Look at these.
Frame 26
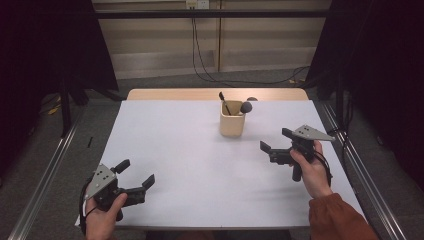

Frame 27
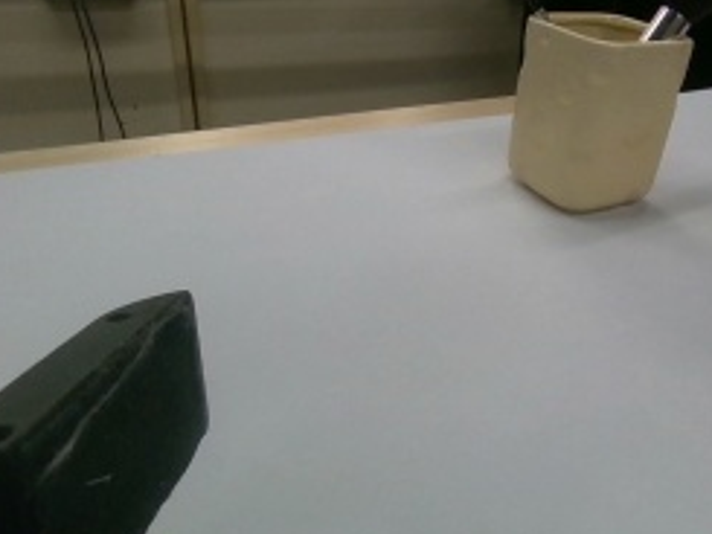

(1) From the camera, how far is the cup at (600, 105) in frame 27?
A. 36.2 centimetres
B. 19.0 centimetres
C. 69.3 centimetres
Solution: A
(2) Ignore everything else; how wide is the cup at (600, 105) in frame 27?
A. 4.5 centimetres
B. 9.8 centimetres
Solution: B
